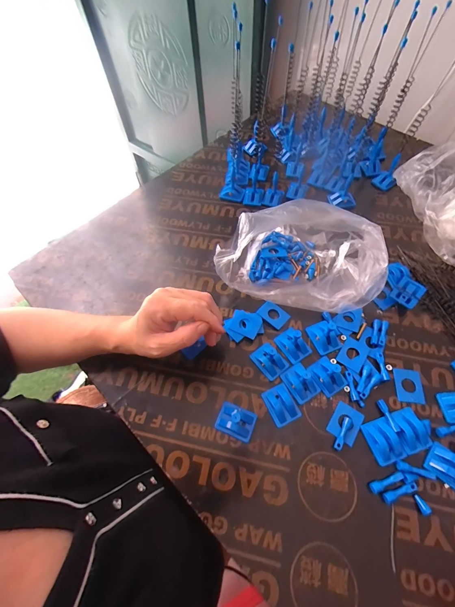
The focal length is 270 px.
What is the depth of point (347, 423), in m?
0.322
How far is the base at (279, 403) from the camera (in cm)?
33.8
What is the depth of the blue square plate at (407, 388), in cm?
34.4
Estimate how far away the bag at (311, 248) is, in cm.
38.6
